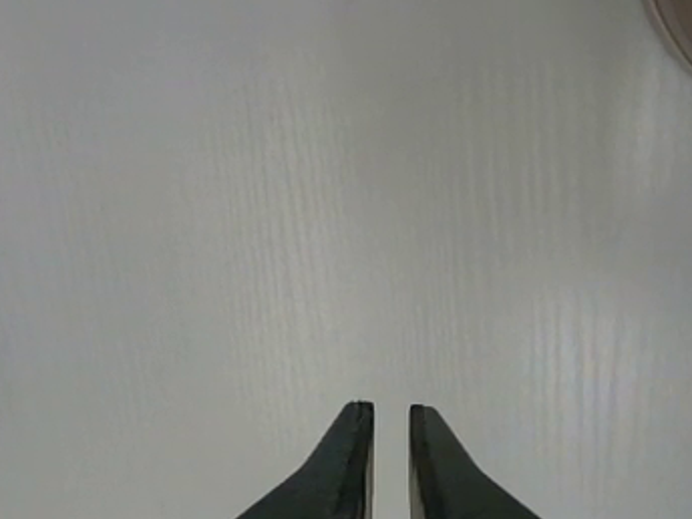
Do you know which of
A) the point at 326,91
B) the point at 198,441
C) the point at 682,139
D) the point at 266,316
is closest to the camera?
the point at 682,139

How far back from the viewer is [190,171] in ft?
0.923

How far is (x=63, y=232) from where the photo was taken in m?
0.300

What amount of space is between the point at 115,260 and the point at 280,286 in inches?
2.52

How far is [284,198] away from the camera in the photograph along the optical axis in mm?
275

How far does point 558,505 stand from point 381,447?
6.9 cm

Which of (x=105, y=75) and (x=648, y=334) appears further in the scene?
(x=105, y=75)

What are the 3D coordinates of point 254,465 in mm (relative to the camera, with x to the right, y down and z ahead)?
(-36, 81, 306)

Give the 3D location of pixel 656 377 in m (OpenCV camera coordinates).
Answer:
(0.105, 0.040, 0.258)

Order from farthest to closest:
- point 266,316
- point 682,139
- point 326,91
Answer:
point 266,316, point 326,91, point 682,139

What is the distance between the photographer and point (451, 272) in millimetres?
267

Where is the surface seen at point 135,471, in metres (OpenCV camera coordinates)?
(-0.085, 0.087, 0.321)

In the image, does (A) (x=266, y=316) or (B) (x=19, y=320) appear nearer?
(A) (x=266, y=316)

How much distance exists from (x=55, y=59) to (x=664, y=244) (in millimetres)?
215

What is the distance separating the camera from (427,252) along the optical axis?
0.267m

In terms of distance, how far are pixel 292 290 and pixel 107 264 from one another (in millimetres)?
72

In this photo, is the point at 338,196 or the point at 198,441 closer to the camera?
the point at 338,196

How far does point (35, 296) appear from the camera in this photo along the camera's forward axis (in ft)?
1.020

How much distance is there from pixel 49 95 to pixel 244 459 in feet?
0.495

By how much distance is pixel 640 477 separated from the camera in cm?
26.8

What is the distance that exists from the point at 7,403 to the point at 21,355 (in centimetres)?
2.5

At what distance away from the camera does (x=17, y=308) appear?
314 mm

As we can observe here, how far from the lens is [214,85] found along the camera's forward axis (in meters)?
0.272
